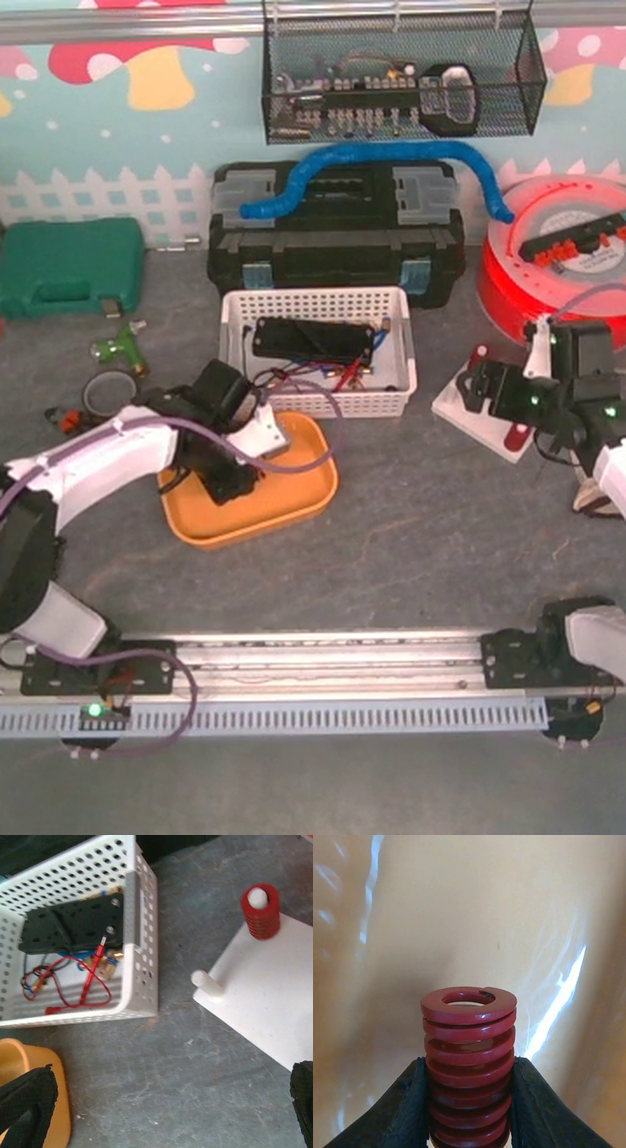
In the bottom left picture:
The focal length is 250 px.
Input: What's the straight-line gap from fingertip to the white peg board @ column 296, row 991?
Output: approx. 17.9 cm
